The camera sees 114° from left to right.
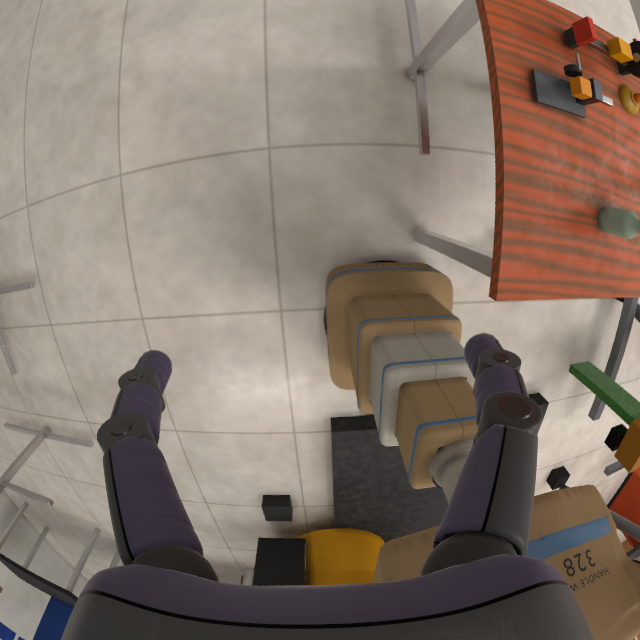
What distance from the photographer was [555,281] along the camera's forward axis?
613 mm

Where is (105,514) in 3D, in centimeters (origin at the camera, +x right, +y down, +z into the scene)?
(-196.2, 177.9, 208.9)

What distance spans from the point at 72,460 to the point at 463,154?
10.566ft

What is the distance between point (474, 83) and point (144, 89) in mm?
1464

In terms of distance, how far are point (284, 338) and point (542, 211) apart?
1.157 meters

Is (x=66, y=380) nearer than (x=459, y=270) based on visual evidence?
No

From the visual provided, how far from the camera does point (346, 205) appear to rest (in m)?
1.248

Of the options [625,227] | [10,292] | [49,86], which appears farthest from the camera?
[10,292]

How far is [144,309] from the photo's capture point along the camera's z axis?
139.4cm

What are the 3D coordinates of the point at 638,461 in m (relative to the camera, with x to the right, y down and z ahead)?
(1.480, 0.658, 0.852)

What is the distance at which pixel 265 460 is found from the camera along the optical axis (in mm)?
1746

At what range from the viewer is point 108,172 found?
1.146 meters

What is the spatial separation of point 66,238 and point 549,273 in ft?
6.430

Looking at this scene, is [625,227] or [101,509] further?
[101,509]

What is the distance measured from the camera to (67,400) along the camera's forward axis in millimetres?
1607

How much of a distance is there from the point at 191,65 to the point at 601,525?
1.873 m

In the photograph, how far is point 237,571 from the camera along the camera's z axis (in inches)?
93.12

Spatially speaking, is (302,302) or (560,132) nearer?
(560,132)

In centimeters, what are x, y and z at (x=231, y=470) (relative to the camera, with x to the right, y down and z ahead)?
(-54.7, 93.0, 178.2)

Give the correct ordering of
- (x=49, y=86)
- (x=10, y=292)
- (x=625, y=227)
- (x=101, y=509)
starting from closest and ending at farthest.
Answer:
(x=625, y=227) → (x=49, y=86) → (x=10, y=292) → (x=101, y=509)

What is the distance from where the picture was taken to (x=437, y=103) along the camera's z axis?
3.541 feet

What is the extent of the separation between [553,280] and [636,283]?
0.386 m

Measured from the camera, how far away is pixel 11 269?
127.8 cm
